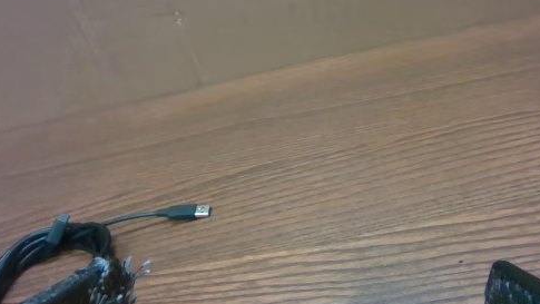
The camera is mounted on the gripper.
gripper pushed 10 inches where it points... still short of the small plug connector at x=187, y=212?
No.

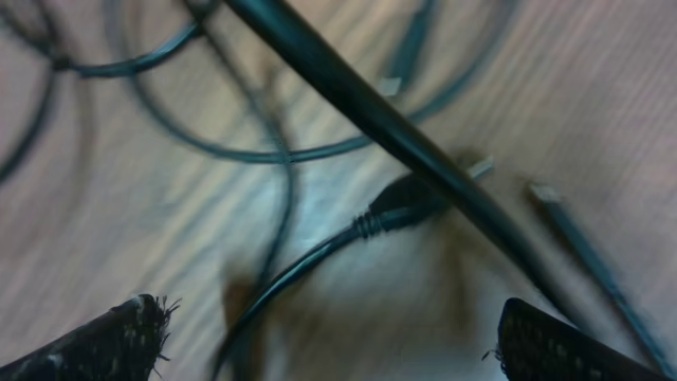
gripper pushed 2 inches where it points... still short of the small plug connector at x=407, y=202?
No.

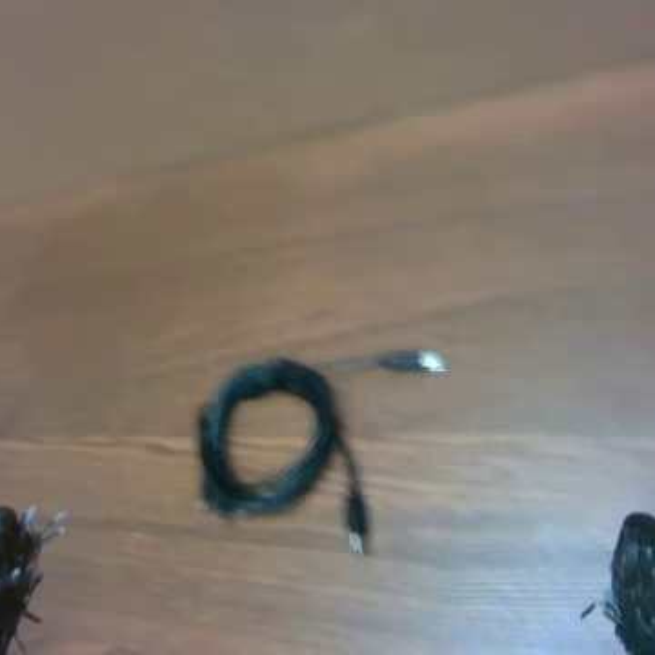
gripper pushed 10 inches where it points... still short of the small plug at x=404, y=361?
Yes.

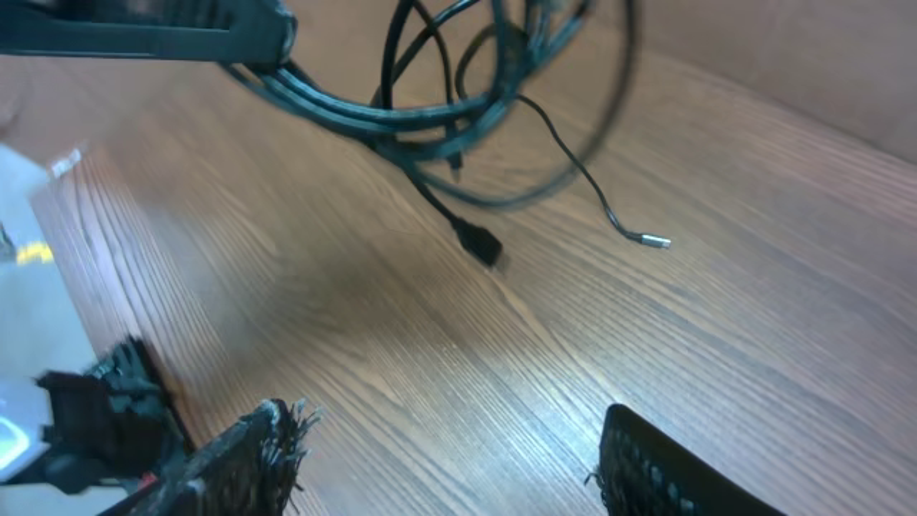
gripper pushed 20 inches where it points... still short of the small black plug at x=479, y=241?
No.

